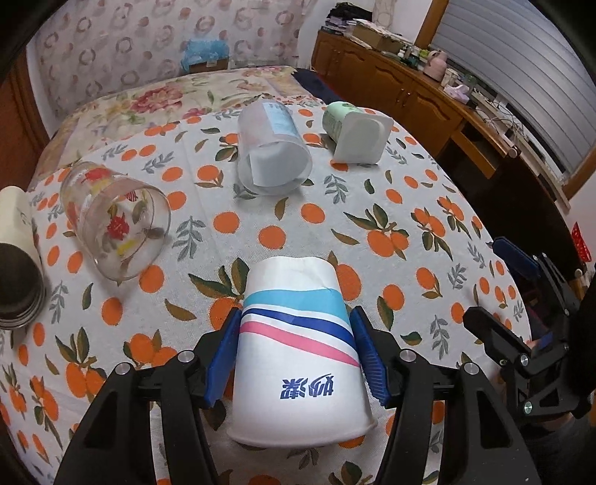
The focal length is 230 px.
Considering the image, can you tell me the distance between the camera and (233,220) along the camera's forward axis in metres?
0.17

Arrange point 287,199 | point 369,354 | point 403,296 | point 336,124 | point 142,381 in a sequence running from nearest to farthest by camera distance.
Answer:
point 142,381, point 369,354, point 403,296, point 287,199, point 336,124

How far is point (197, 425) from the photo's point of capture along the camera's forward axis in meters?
0.05

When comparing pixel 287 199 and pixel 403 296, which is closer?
pixel 403 296

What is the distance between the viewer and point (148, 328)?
0.12 meters

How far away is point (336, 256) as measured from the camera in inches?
6.95

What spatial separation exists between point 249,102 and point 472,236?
0.84 m

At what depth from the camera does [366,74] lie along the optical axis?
3.913 ft

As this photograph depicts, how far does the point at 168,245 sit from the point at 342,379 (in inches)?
5.87

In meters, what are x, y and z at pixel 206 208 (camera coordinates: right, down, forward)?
(-0.075, -0.037, 0.175)

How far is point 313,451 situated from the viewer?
107mm

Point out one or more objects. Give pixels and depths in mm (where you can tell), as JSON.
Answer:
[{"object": "floral glass", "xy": [116, 228]}, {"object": "paper cup", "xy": [302, 351], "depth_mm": 85}]

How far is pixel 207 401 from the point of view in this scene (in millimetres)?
60

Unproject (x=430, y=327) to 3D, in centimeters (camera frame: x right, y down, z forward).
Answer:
(11.2, 6.2, 16.3)

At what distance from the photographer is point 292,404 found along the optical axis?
7.2 cm

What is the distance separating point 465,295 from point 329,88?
3.898 ft

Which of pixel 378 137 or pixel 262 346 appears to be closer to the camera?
pixel 262 346

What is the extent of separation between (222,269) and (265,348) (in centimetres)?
8.4
